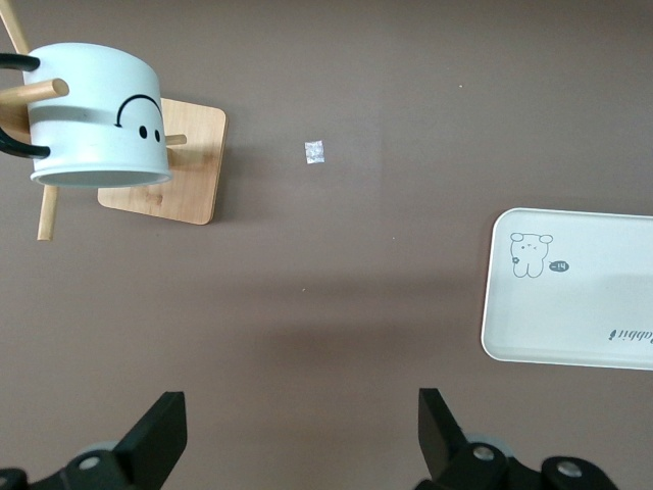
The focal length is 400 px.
1. Give three numbers, x, y, z, in m: the position of the small pale scrap relative to the camera, with axes x right, y down, z forward.
(-0.022, -0.141, 0.549)
2. Position of the cup w.r.t. the fingertips, camera axes x right, y down, z forward, in m.
(-0.148, -0.139, 0.103)
